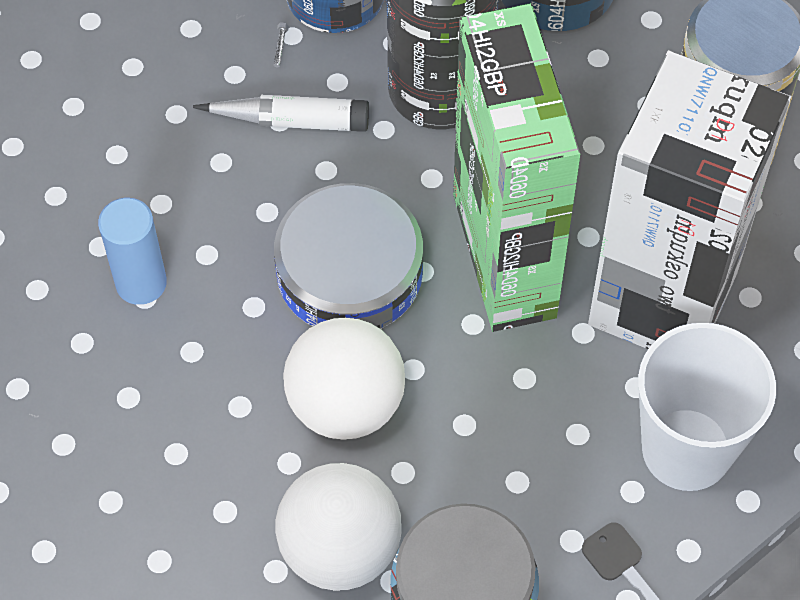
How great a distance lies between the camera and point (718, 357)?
1069 mm

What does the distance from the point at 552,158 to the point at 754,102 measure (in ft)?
0.344

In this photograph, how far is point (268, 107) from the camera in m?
1.194

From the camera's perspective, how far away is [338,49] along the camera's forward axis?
1.235 meters

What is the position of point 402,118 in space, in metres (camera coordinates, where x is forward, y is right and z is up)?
(1.212, 0.002, 0.110)

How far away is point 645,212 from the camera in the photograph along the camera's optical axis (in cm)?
101.5

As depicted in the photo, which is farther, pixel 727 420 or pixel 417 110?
pixel 417 110

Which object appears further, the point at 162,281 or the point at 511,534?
the point at 162,281

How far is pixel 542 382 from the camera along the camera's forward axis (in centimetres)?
113.0

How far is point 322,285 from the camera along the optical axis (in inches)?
44.08

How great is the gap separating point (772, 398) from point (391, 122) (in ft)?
1.019

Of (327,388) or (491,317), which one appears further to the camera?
(491,317)

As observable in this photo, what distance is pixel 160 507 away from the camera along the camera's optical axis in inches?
43.15

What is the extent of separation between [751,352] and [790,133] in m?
0.210

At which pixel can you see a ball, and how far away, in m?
(344, 378), 1.061 m

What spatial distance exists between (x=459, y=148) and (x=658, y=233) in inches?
5.78

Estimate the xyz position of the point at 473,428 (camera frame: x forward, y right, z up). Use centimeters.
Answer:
(111.7, 4.1, -7.2)

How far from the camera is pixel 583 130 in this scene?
1207mm
